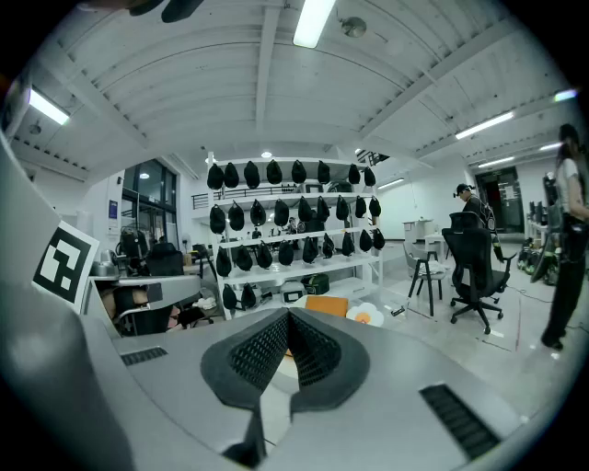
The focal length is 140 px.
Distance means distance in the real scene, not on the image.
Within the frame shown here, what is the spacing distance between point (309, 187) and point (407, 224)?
4.533m

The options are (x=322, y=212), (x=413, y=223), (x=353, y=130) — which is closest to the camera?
(x=322, y=212)

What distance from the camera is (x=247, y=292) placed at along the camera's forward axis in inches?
48.67

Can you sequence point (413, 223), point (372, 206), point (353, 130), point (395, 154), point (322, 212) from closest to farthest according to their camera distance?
point (322, 212)
point (372, 206)
point (353, 130)
point (395, 154)
point (413, 223)

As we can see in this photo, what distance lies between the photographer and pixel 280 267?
5.269 ft

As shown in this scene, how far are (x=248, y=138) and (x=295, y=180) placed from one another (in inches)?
53.55

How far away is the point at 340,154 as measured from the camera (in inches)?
83.66

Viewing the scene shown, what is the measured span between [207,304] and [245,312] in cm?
44.8

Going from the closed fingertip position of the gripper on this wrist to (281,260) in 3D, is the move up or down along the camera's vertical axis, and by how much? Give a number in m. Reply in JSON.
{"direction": "down", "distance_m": 0.135}

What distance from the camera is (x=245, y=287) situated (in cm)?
124.1

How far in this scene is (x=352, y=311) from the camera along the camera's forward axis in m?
1.041

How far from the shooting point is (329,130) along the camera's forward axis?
6.622 ft

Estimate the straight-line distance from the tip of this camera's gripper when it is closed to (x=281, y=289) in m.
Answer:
1.628

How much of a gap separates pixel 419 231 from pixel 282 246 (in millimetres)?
4947

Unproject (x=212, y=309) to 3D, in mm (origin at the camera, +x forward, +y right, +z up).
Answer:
(1189, -786, -676)

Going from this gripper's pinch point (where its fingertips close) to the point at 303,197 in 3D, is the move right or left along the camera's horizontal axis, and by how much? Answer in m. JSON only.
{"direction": "right", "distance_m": 0.128}

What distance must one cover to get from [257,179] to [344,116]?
194.7cm

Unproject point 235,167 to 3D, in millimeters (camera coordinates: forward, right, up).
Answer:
(1209, -549, 720)

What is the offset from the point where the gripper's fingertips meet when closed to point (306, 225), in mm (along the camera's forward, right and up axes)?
(1513, 179, 237)

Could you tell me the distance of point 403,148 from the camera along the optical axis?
244.8cm

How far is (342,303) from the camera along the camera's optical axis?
1.179m

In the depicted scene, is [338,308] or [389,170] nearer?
[338,308]

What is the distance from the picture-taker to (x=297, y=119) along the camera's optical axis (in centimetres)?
176.9

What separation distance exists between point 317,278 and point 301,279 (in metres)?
0.306

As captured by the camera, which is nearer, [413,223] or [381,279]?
[381,279]

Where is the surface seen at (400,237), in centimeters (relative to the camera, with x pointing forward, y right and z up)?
(452.5, 420.2, 14.2)

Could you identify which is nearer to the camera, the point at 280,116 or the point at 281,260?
the point at 281,260
